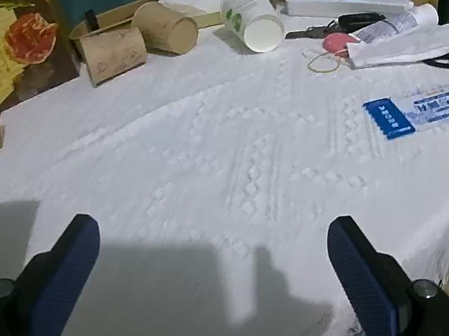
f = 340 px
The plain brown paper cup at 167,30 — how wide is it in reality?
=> About 2.5 inches
